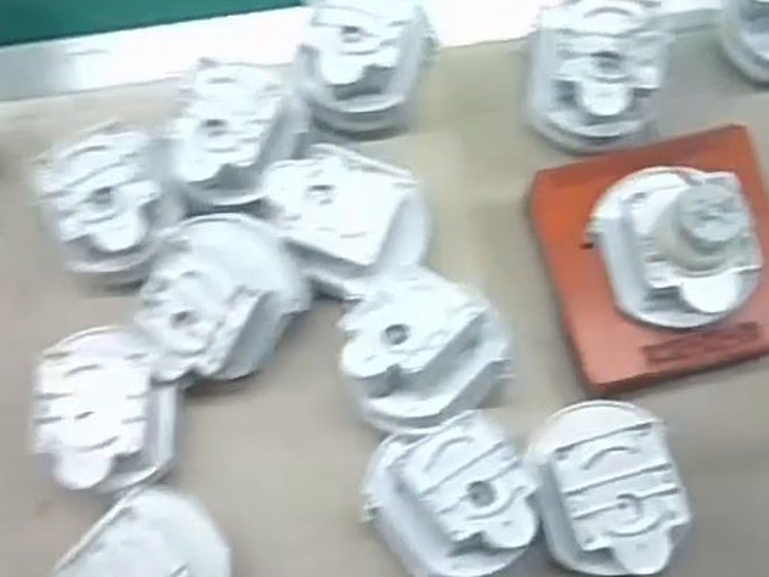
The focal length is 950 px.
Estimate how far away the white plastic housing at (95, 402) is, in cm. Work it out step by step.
Edges: (103, 327), (103, 496)
True size ≈ 7.3 cm
Size in the image = 496 - 327 = 169 px
Depth = focal length · true size / size in the image = 950 · 7.3 / 169 = 41.0 cm
